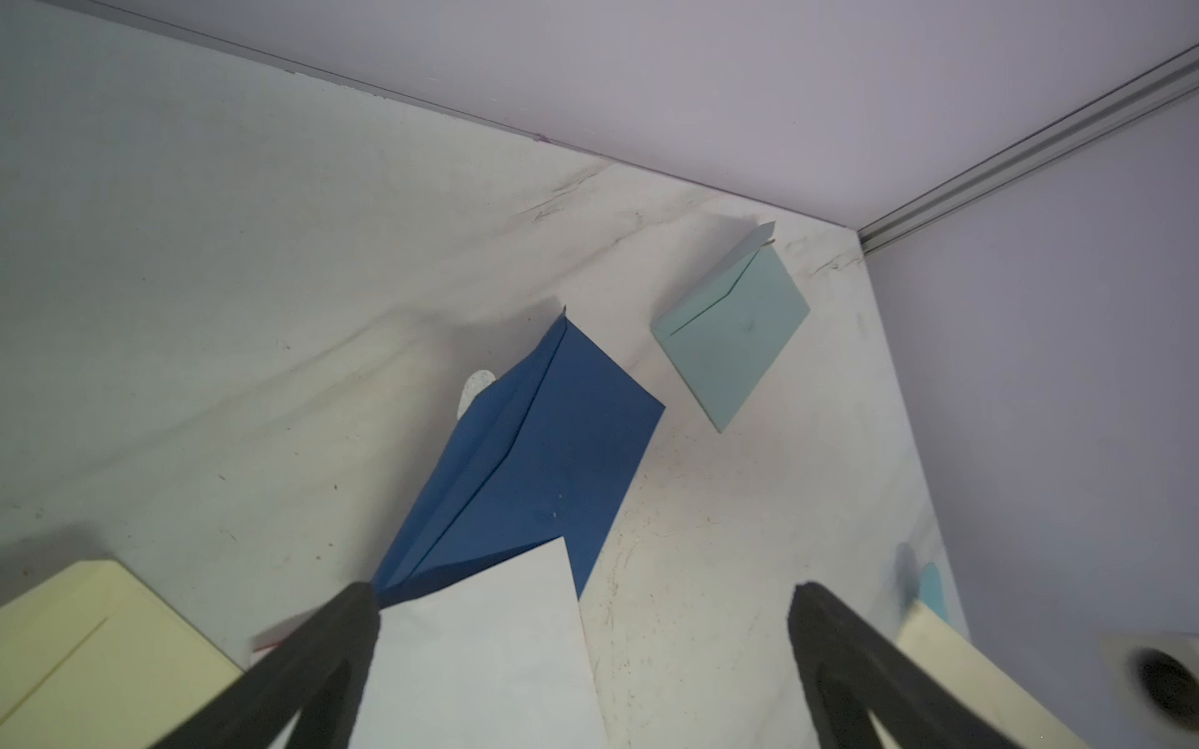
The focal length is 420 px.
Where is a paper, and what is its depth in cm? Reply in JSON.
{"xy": [726, 331], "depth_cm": 41.8}
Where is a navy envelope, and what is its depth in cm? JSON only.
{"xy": [531, 479], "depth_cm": 28.5}
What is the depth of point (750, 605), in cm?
34.9
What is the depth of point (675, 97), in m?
0.372
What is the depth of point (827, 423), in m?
0.462
